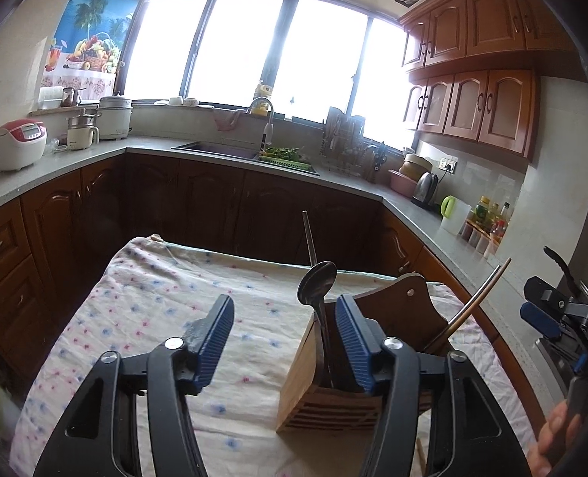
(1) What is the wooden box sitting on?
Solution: It's sitting on the table with the floral cloth.
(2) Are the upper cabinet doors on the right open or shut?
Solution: The upper cabinet doors on the right are shut.
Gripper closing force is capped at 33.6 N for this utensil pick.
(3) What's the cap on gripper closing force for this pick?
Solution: The closing force is capped at 33.6 N.
(4) Which is nearest the camera out of the metal spoon @ [318, 284] and the flowered cloth @ [161, 313]?
Solution: the metal spoon
(5) What depth does the camera see pixel [195, 184] at? Use metres.
Solution: 1.093 metres
(6) please estimate depth for the wooden utensil holder @ [317, 404]
Use metres.
Solution: 0.142 metres
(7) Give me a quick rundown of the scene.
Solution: It's a kitchen with dark wood cabinets, a grey counter along the walls and bright windows above the sink. In front is a table with a flowered cloth and an open wooden box holding utensils. Black gripper fingers with blue pads reach in from the bottom.
